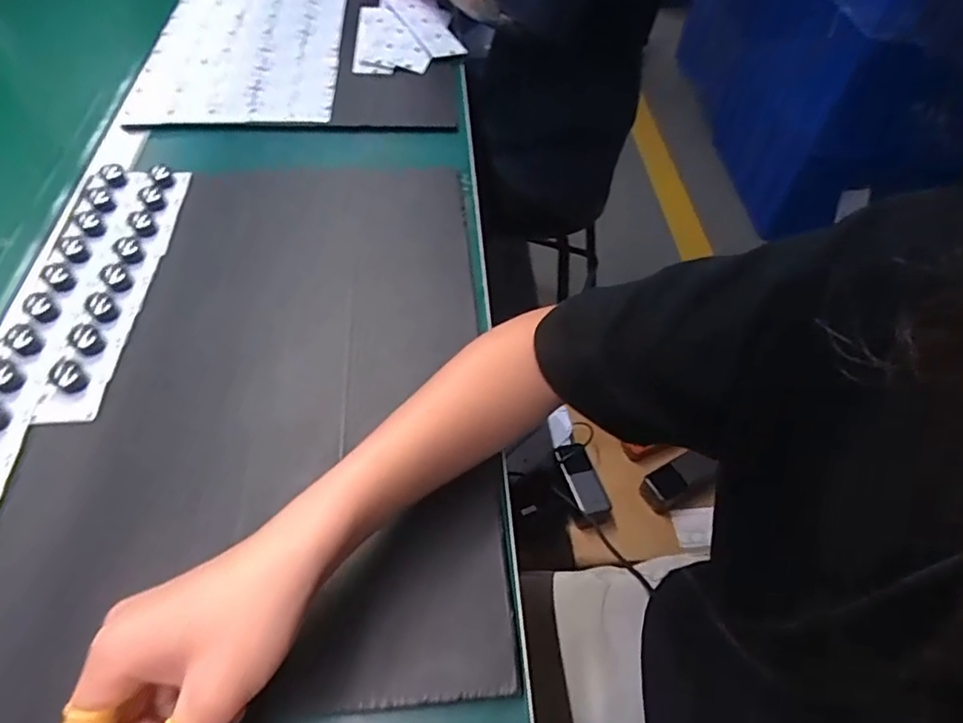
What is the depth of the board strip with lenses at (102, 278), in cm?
49.9
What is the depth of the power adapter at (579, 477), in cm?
98.3
